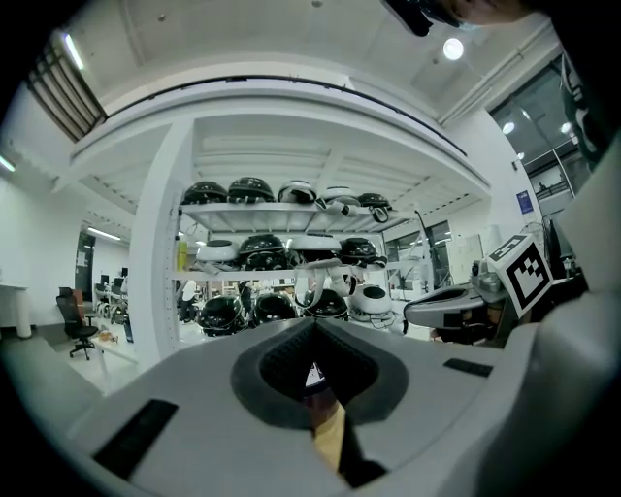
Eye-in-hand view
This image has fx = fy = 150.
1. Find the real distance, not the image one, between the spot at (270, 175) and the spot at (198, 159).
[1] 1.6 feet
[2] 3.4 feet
2
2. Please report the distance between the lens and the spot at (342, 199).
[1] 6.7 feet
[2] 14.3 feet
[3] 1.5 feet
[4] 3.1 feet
4
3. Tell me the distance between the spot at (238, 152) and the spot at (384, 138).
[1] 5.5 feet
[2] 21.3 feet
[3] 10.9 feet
1
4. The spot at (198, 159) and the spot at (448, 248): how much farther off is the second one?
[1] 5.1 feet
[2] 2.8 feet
1
